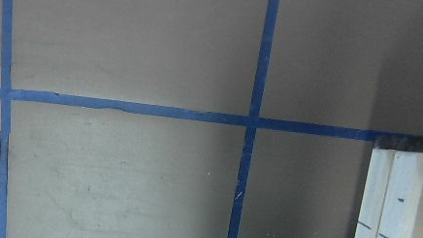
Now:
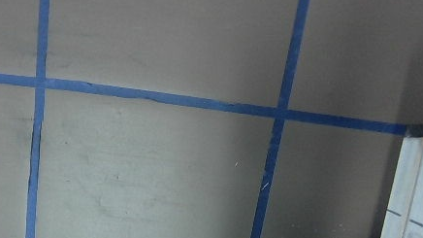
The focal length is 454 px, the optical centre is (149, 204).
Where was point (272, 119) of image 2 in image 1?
[243, 128]
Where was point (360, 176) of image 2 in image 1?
[334, 183]
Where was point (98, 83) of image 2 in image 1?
[65, 93]
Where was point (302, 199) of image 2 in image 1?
[276, 208]
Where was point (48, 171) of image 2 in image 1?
[18, 184]
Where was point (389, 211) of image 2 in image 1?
[360, 223]
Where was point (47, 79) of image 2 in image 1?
[12, 90]
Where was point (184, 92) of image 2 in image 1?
[154, 102]
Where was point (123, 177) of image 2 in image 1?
[94, 189]
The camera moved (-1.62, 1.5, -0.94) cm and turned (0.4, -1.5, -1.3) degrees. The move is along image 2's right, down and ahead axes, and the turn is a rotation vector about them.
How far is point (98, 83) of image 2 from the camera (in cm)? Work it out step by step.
In image 1: (65, 93)
Lens distortion: small
Without the rotation = (65, 93) rotated by (-0.4, 1.5, 1.3) degrees = (80, 95)
Disparity in x = 80 - 98 = -18 px
Pixels from centre = 80 - 149 = -69 px
Depth = (focal length × move right - pixels from centre × move ahead) / disparity = (454 × (-1.62) - (-69) × (-0.94)) / (-18) = (-735.48 - 64.86) / (-18) = -800.34 / (-18) = 44.5 cm
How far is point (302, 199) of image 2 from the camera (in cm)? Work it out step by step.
In image 1: (276, 208)
Lens distortion: small
Without the rotation = (276, 208) rotated by (-0.4, 1.5, 1.3) degrees = (289, 214)
Disparity in y = 214 - 199 = 15 px
Pixels from centre = 214 - 204 = 10 px
Depth = (focal length × move down - pixels from centre × move ahead) / disparity = (454 × 1.5 - 10 × (-0.94)) / 15 = (681 - (-9.4)) / 15 = 690.4 / 15 = 46.0 cm
